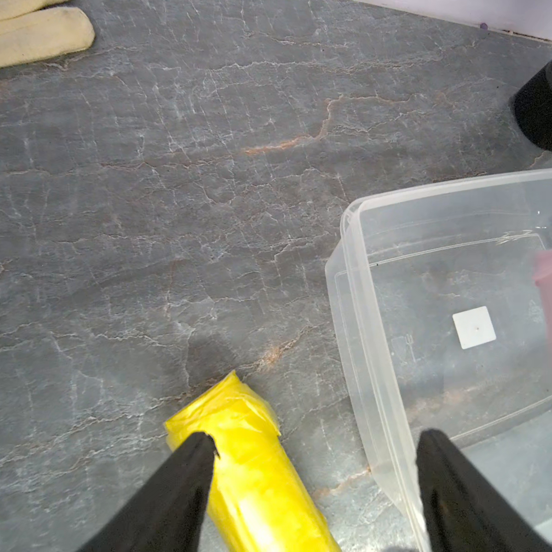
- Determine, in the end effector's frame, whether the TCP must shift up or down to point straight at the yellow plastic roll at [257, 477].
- Down
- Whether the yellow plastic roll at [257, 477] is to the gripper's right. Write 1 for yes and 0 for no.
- 0
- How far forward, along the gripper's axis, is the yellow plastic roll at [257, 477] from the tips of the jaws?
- About 0.048m
